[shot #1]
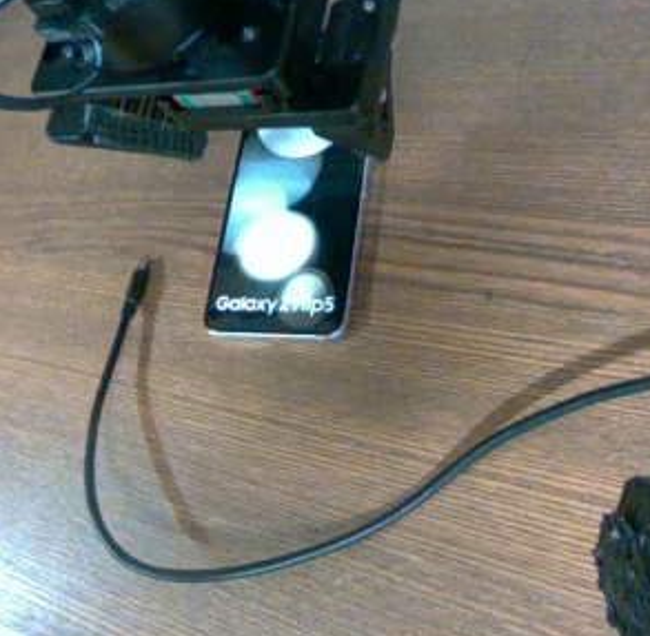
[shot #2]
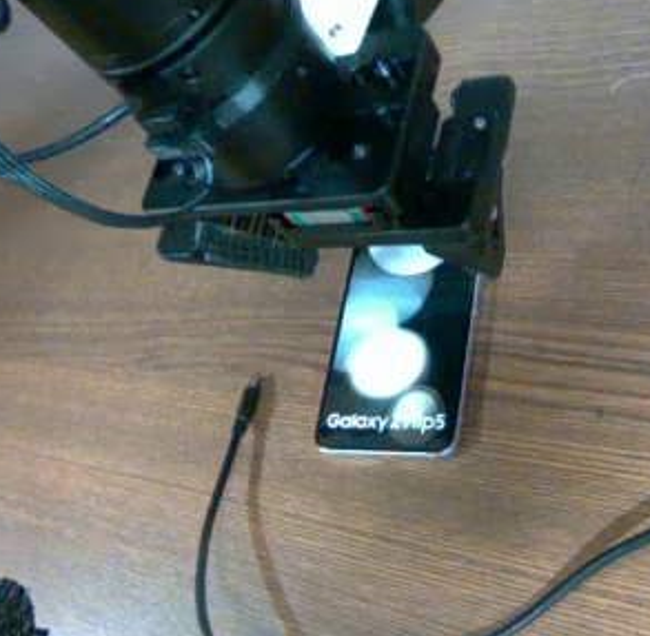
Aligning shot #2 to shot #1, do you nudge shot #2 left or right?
left

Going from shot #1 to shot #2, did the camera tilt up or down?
up

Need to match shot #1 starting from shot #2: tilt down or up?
down

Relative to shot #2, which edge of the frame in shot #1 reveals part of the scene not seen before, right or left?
right

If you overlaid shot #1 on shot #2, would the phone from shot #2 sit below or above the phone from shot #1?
below

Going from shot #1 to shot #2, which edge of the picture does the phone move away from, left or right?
left

